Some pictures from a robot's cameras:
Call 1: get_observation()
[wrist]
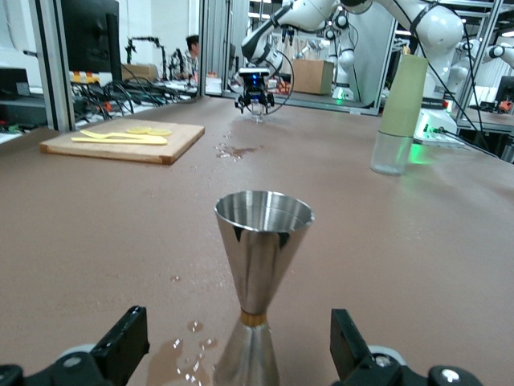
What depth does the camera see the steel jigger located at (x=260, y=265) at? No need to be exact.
About 14 cm
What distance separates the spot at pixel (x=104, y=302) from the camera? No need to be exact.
About 24 cm
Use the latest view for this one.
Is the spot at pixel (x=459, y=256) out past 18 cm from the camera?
Yes
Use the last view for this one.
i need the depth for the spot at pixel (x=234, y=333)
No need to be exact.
About 18 cm
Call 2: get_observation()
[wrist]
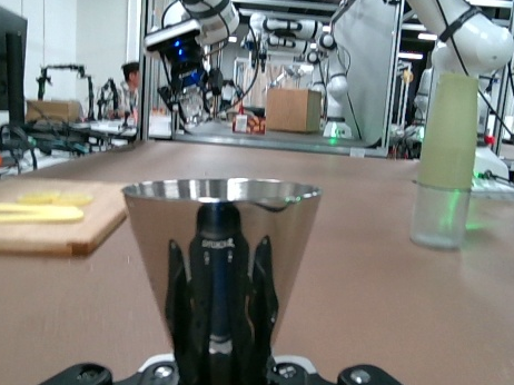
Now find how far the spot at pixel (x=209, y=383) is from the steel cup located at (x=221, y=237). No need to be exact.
About 4 cm
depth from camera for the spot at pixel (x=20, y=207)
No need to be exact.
About 54 cm
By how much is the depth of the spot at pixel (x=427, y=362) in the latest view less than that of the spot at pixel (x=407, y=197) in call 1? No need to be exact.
23 cm
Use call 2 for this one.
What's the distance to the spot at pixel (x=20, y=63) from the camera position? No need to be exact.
About 122 cm
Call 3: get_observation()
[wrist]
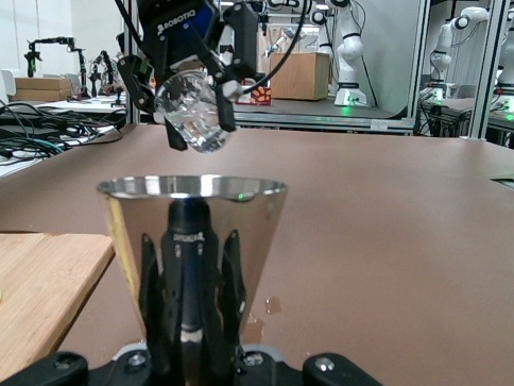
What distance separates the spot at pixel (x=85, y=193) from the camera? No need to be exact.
About 63 cm
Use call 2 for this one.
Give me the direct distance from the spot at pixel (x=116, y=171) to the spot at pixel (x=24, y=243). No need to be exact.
About 57 cm
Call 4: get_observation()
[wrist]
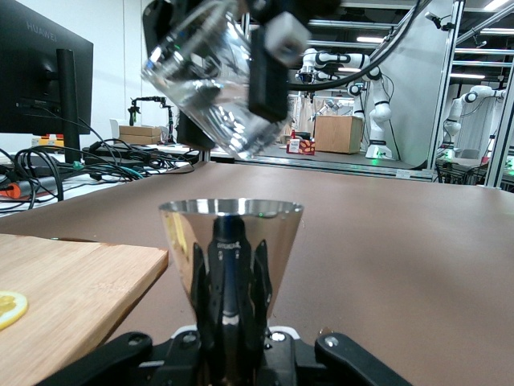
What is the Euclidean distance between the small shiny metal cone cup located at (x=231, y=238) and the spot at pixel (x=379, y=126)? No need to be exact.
About 263 cm
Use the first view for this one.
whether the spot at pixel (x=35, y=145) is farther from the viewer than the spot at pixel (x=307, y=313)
Yes
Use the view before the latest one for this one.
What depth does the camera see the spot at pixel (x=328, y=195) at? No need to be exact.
About 69 cm
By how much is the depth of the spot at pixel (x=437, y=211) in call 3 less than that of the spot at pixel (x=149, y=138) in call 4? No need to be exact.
174 cm
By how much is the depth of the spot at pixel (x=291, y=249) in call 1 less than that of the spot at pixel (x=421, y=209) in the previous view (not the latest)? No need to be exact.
50 cm
